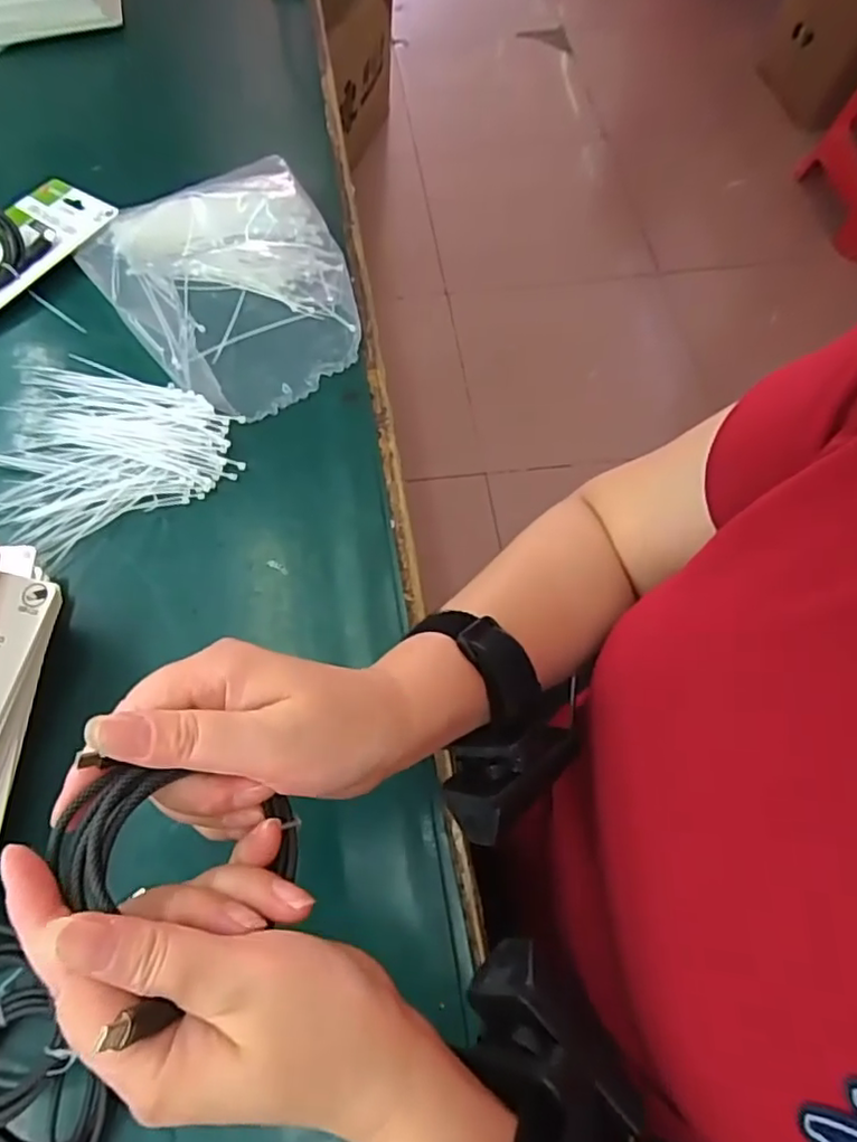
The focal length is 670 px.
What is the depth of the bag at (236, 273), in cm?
48.9
